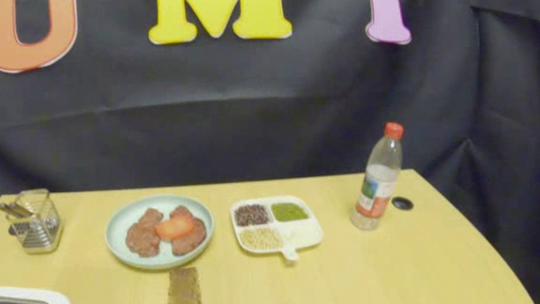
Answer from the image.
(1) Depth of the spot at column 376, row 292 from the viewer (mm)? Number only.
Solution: 420
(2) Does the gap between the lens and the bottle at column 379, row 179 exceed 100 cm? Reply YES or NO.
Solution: NO.
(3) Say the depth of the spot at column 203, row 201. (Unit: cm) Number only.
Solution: 63.3
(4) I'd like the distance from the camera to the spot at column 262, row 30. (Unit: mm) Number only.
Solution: 709
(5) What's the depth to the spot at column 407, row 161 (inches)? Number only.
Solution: 39.0
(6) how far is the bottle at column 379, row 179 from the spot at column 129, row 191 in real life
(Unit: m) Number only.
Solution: 0.548
